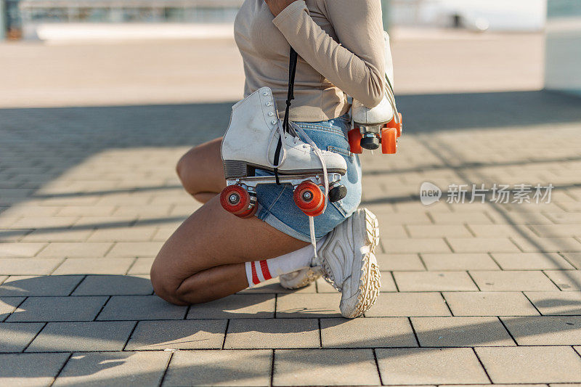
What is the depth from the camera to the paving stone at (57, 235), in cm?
354.1
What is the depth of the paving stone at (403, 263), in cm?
311.1
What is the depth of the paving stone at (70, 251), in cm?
330.5
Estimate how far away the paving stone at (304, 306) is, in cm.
258.8
